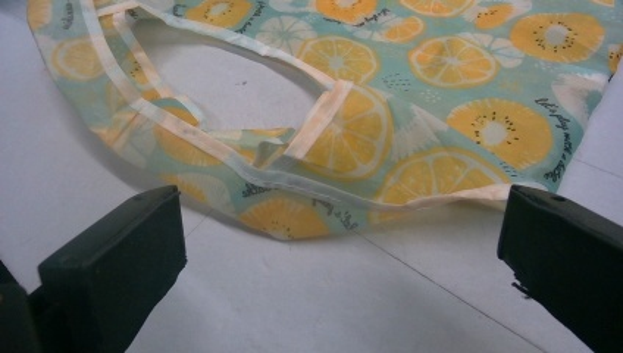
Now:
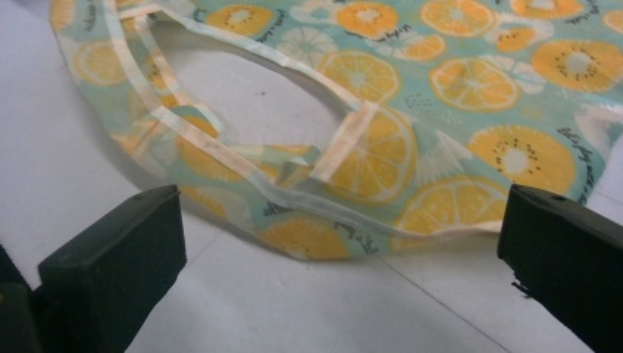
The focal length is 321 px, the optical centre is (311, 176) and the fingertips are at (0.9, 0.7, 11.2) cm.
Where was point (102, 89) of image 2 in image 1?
[80, 84]
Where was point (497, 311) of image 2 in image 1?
[478, 279]
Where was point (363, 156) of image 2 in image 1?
[339, 133]
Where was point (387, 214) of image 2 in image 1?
[365, 189]
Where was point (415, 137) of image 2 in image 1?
[390, 112]
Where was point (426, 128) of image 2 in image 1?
[402, 103]
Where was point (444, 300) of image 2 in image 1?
[426, 272]
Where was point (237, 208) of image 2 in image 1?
[217, 192]
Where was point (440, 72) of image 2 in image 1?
[418, 52]
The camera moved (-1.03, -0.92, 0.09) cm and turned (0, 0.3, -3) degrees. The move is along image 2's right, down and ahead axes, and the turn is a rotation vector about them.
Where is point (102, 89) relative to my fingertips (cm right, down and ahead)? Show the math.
Same point in image 1: (80, 84)
Lens distortion: small
Corrected for the turn = (80, 84) rotated by (0, -0.3, 3) degrees = (83, 72)
Parallax in x = 83 − 102 = -19 px
Pixels from centre = 83 − 311 = -228 px
Depth = (focal length × move right − pixels from centre × move ahead) ÷ parallax = (321 × (-1.03) − (-228) × 0.09) ÷ (-19) = (-330.63 − (-20.52)) ÷ (-19) = -310.11 ÷ (-19) = 16.3 cm
Right of the camera ≈ -10.8 cm
Down from the camera ≈ -4.4 cm
Offset = (right, down, depth) − fingertips = (-10.8, -4.4, 16.3) − (0.9, 0.7, 11.2) = (-11.7, -5.1, 5.1) cm
Between the fingers? no
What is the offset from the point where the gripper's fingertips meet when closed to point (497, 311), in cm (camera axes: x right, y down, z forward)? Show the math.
Same point in image 1: (478, 279)
Lens distortion: small
Corrected for the turn = (478, 279) rotated by (0, -0.3, 3) degrees = (470, 287)
Parallax in x = 470 − 497 = -27 px
Pixels from centre = 470 − 311 = 159 px
Depth = (focal length × move right − pixels from centre × move ahead) ÷ parallax = (321 × (-1.03) − 159 × 0.09) ÷ (-27) = (-330.63 − 14.31) ÷ (-27) = -344.94 ÷ (-27) = 12.8 cm
Right of the camera = (x − centre x) × depth ÷ focal length = (497 − 311) × 12.8 ÷ 321 = 7.4 cm
Down from the camera = (y − centre y) × depth ÷ focal length = (311 − 176) × 12.8 ÷ 321 = 5.4 cm
Offset = (right, down, depth) − fingertips = (7.4, 5.4, 12.8) − (0.9, 0.7, 11.2) = (6.5, 4.7, 1.6) cm
Between the fingers? no
